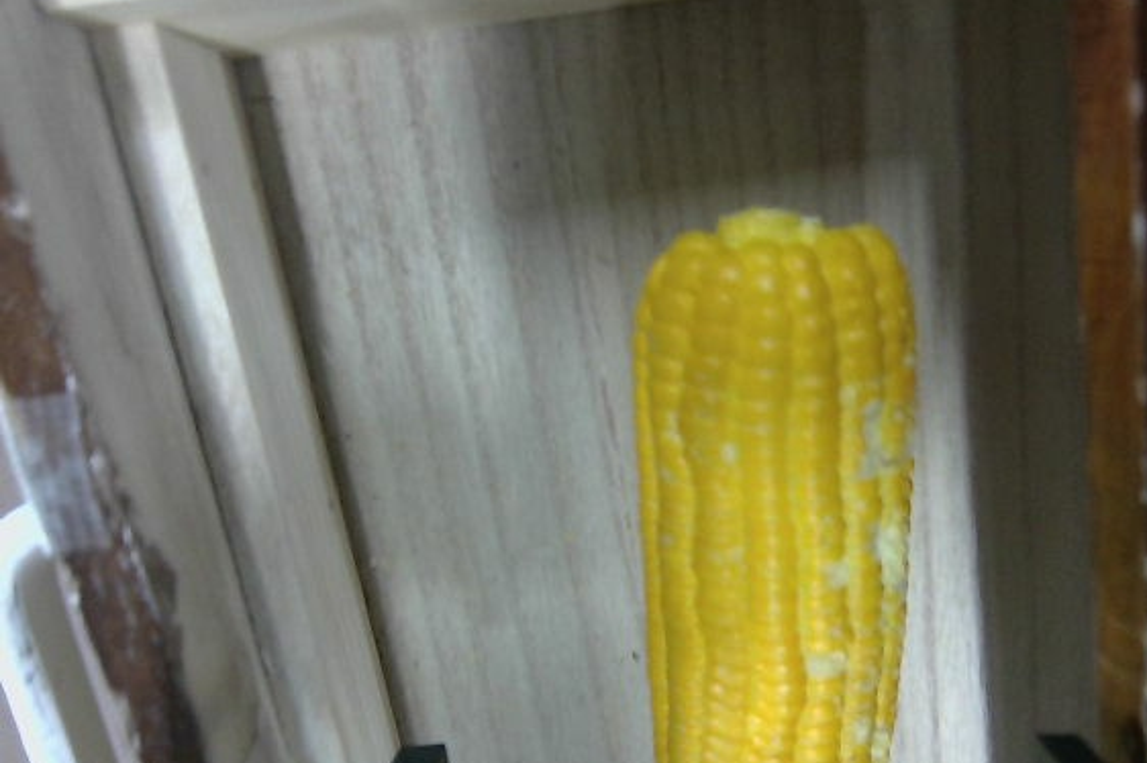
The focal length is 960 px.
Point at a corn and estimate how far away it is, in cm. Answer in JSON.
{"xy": [772, 331], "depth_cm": 12.3}
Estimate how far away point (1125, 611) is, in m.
0.149
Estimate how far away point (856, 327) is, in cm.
12.6
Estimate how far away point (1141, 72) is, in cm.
12.3
